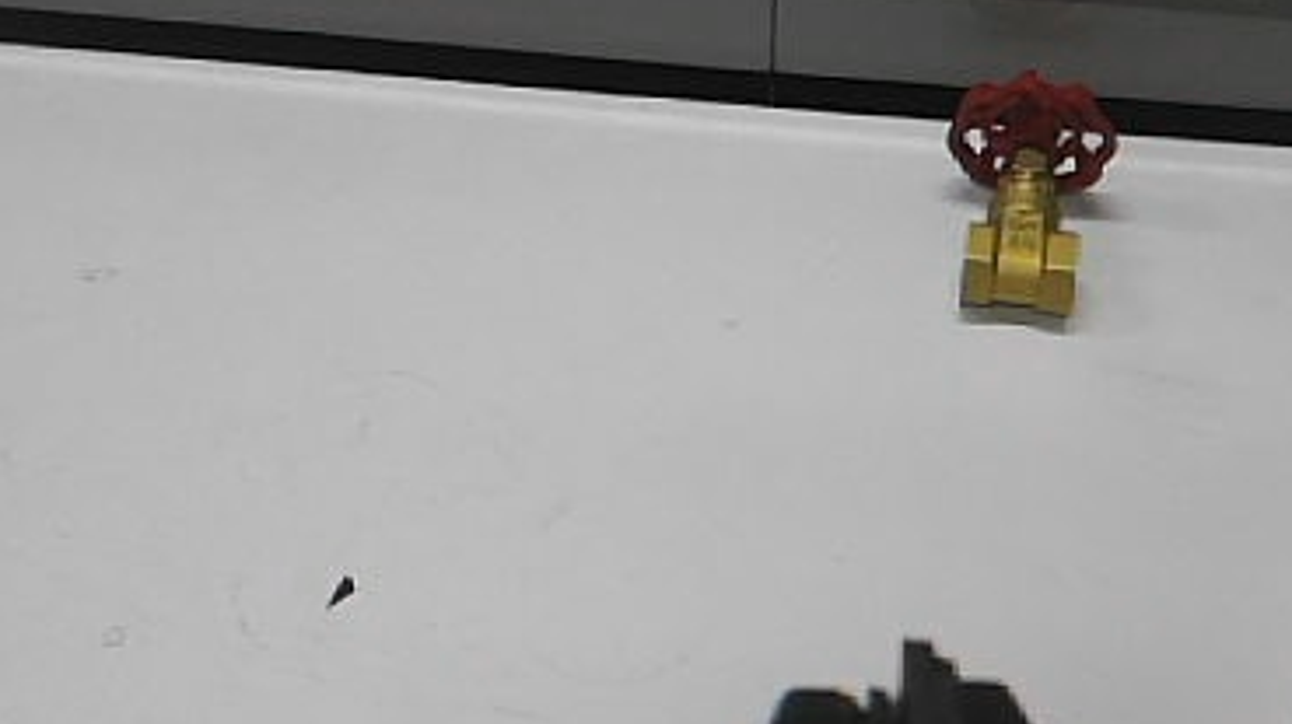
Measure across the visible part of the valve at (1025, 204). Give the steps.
Physical span ≈ 7.0 cm
Opposite edges: (1014, 300), (1040, 78)
Span in the image = √((1040 − 1014)² + (300 − 78)²) = 224 px
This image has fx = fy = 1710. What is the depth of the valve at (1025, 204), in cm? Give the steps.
Depth = focal length × physical span / span in the image = 1710 × 7.0 / 224 = 53.4 cm
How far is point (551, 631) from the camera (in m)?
0.416
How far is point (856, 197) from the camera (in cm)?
55.3
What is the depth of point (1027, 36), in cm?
56.9
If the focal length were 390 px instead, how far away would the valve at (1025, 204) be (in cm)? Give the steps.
Depth = focal length × physical span / span in the image = 390 × 7.0 / 224 = 12.2 cm
